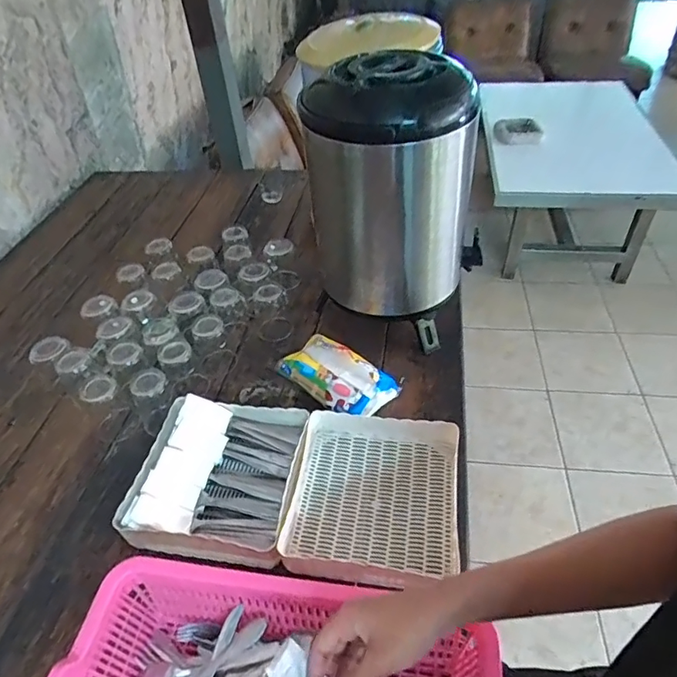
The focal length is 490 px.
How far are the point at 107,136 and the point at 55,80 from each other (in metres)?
0.216

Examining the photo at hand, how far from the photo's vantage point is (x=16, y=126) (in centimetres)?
120.2

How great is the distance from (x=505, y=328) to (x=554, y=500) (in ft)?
2.082

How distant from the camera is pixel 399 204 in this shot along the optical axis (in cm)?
70.5

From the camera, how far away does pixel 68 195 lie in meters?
1.423

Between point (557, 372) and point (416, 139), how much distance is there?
1250mm

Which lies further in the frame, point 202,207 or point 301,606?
point 202,207

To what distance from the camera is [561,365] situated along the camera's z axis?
1.655 m

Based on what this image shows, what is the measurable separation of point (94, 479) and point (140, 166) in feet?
4.280

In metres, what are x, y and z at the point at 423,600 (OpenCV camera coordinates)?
(0.070, 0.216, 0.406)

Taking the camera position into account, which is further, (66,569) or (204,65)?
(204,65)

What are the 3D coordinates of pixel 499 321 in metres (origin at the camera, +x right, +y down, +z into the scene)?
(0.592, -0.061, 1.815)

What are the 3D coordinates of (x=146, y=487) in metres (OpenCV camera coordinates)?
(-0.250, 0.194, 0.642)

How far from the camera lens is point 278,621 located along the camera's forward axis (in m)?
0.519

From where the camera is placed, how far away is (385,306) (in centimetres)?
80.2

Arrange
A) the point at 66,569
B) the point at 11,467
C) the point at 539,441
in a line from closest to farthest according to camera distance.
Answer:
1. the point at 66,569
2. the point at 11,467
3. the point at 539,441

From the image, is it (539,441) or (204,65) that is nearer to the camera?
(204,65)

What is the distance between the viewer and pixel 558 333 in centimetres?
179.6

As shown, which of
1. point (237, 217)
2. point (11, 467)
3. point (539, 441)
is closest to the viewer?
point (11, 467)

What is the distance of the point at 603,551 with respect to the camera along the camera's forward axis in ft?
1.284

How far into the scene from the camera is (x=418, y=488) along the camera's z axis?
0.670 m

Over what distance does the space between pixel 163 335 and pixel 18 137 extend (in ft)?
2.611

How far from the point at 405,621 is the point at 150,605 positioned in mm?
302
